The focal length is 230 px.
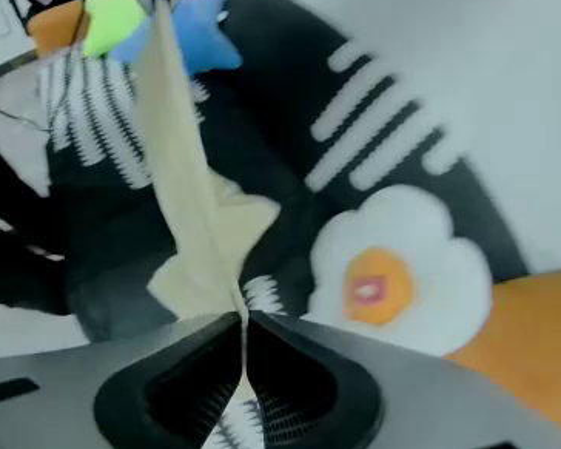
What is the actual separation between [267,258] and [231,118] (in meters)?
0.381

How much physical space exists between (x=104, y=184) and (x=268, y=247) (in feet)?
1.233

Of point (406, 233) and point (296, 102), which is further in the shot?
point (296, 102)

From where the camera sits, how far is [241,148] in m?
0.547

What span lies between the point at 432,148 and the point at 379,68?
7.03 inches

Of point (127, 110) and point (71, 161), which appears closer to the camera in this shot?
point (71, 161)

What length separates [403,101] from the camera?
1.203 feet

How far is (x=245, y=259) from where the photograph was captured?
44.5 cm

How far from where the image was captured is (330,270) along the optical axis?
17.36 inches

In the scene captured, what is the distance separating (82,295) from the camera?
12.97 inches

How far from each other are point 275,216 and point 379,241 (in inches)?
8.67

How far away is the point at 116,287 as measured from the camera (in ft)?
1.140

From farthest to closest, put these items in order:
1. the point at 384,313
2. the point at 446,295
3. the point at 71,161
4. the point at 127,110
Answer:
1. the point at 127,110
2. the point at 71,161
3. the point at 384,313
4. the point at 446,295

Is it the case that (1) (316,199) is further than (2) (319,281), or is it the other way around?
(1) (316,199)

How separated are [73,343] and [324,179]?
2.978 ft

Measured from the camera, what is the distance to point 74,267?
13.34 inches

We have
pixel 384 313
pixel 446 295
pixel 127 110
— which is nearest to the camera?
pixel 446 295

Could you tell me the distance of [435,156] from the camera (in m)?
0.359

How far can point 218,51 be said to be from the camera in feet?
1.677

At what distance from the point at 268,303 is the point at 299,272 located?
3.46 inches

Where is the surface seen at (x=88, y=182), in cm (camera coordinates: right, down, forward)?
(-40.4, -8.1, 38.8)

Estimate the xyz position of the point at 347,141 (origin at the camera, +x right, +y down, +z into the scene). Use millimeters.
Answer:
(136, -162, 442)

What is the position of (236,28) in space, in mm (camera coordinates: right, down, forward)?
(-106, -543, 508)
